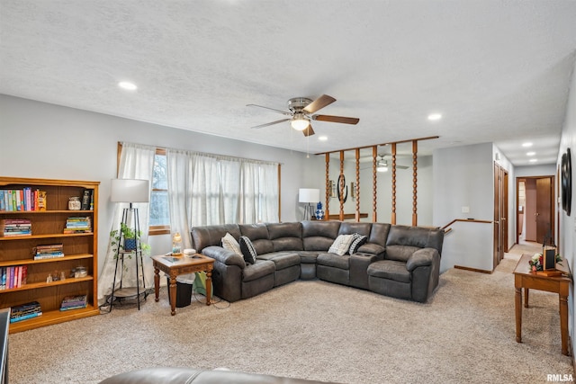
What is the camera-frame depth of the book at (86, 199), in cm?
354.7
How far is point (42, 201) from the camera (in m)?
3.234
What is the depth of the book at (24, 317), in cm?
309.2
